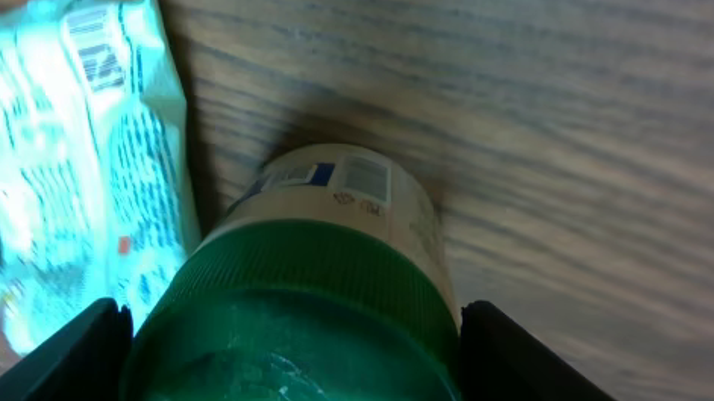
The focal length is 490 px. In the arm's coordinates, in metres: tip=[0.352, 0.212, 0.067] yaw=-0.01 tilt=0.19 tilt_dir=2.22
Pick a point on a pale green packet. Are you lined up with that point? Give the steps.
Pale green packet: pixel (58, 83)
Spot straight below the gripper: (307, 327)
Error right in the image ≈ -0.081 m
Error up in the image ≈ 0.037 m
Image right, in the arm's axes = (cos(yaw), sin(yaw)) = (cos(-0.01), sin(-0.01)) = (1.000, -0.010)
Image up, in the arm's axes = (-sin(yaw), cos(yaw)) = (0.010, 1.000)
Move = error right · image right + error up · image up = -0.081 · (1.000, -0.010) + 0.037 · (0.010, 1.000) = (-0.081, 0.038) m
New position = tip + move = (0.352, 0.212) + (-0.081, 0.038) = (0.271, 0.250) m
Distance to move = √((-0.081)² + 0.038²) = 0.089 m
Lined up (within 0.02 m)? 0.089 ≥ 0.02, so no
